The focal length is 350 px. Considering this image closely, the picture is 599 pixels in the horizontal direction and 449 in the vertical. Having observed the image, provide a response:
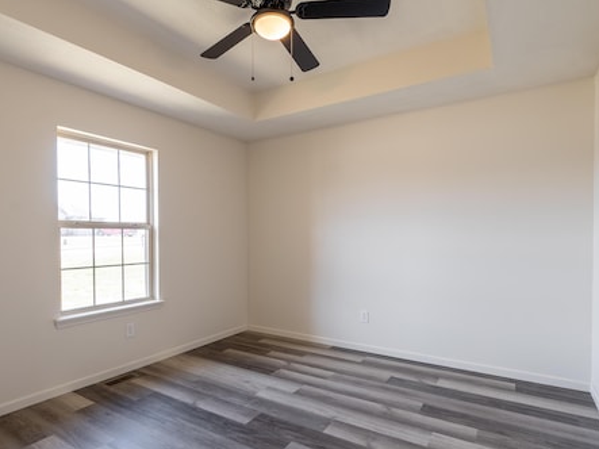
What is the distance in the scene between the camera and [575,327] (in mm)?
2759

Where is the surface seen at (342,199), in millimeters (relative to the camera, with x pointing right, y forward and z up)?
(446, 3780, 255)

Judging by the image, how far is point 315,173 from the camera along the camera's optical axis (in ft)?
13.0

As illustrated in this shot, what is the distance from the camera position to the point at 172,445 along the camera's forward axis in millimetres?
1924

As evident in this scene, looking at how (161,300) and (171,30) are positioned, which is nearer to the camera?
(171,30)

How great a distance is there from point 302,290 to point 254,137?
1900mm

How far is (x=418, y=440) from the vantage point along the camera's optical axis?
206 centimetres

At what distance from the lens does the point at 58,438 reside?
194 cm

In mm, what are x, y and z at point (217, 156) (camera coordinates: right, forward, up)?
(-966, 4014, 774)

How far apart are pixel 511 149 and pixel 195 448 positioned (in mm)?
3232

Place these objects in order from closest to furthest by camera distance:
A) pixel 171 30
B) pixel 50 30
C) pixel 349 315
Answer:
pixel 50 30 < pixel 171 30 < pixel 349 315

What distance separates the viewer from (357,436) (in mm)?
2083

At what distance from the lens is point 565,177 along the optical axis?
285 cm

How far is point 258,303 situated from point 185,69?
271 cm

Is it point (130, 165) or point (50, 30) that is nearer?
point (50, 30)

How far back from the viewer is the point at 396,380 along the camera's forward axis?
2.88m

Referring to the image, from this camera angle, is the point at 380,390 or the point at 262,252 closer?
the point at 380,390

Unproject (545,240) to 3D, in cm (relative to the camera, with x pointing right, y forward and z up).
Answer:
(194, 289, -14)

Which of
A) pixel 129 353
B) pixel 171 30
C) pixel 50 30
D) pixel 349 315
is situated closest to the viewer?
pixel 50 30

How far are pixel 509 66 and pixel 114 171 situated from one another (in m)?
3.23

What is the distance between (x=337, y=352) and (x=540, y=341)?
5.68 ft

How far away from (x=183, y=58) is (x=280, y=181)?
1721 mm

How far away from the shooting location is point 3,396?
218 cm
